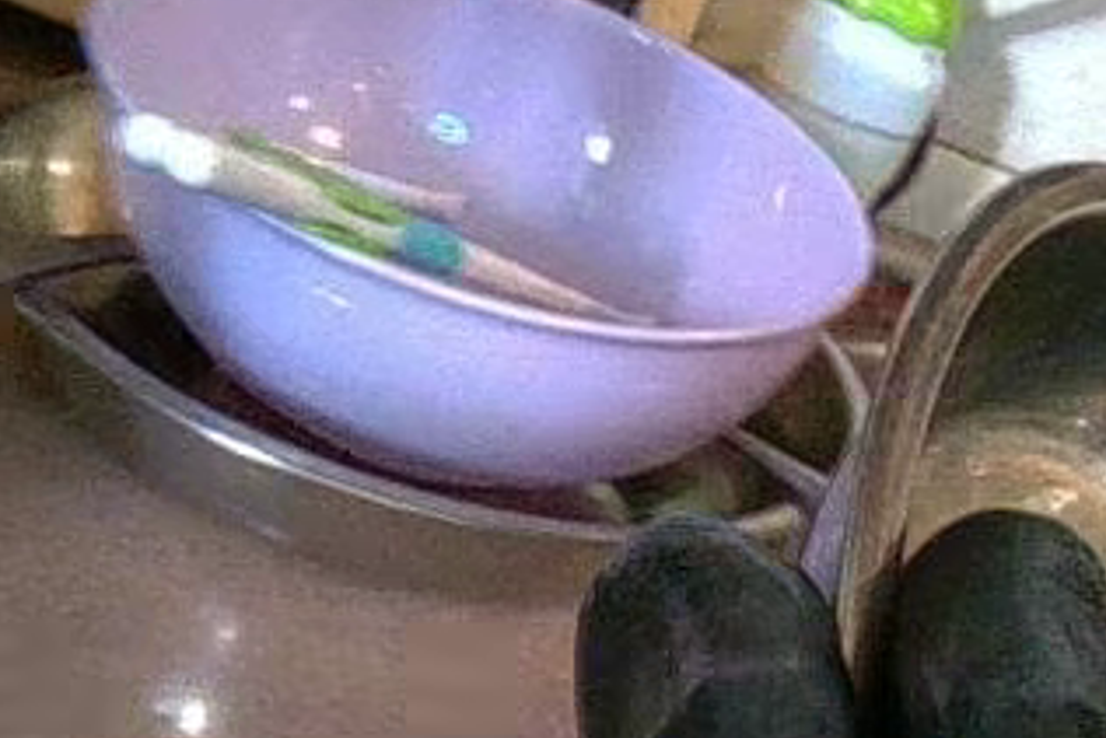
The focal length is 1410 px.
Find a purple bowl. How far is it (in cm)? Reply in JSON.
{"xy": [449, 173], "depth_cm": 30.0}
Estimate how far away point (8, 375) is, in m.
0.252
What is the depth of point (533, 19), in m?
0.315
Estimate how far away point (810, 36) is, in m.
0.409
